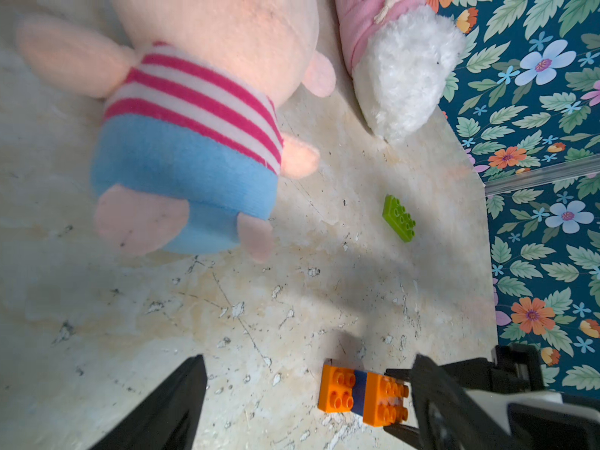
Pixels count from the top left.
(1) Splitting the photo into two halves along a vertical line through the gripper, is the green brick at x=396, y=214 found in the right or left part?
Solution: right
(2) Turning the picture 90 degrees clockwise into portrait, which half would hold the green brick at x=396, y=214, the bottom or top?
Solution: bottom
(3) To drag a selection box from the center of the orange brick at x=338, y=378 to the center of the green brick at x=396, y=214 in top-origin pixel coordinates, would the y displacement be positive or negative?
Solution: negative
